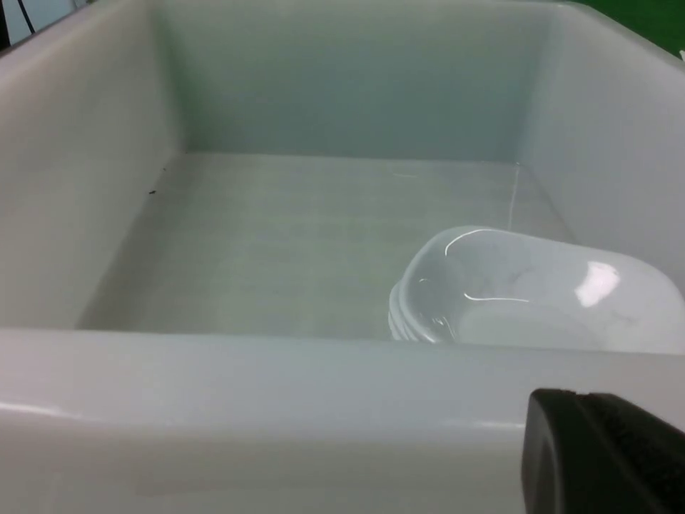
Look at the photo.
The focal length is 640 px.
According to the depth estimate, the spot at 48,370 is 14.8 cm from the camera.
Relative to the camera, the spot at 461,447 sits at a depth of 13.9 cm.
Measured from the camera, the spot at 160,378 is 14.7 cm away.
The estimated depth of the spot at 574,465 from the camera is 8.9 cm.
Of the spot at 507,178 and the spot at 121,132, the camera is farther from the spot at 507,178.
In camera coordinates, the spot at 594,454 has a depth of 9.1 cm.
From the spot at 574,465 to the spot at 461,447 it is 5.2 cm.
